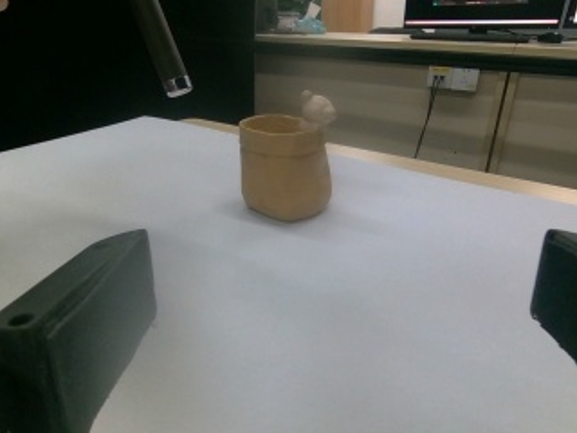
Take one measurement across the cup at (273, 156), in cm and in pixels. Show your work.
Physical size ≈ 7.5 cm
Edge pixels: (240, 156), (327, 156)
Apparent size = 327 - 240 = 87 px
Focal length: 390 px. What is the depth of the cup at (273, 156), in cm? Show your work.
Depth = focal length * physical size / apparent size = 390 * 7.5 / 87 = 33.6 cm
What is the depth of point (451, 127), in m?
1.441
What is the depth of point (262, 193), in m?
0.341
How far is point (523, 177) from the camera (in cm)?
140.5
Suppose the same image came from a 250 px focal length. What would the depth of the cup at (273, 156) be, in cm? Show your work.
Depth = focal length * physical size / apparent size = 250 * 7.5 / 87 = 21.6 cm
